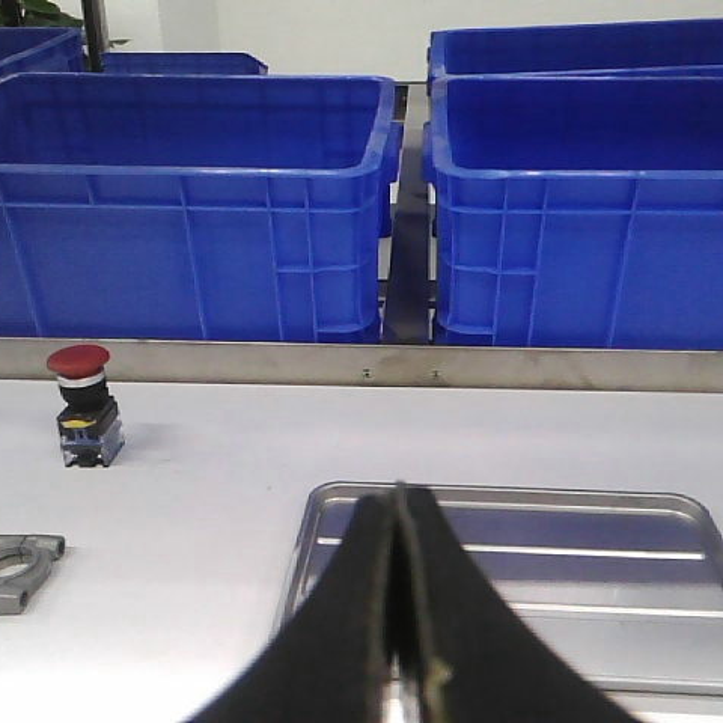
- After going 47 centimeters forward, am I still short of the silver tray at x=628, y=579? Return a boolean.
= False
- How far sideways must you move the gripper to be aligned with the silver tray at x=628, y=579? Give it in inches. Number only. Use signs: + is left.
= -4.9
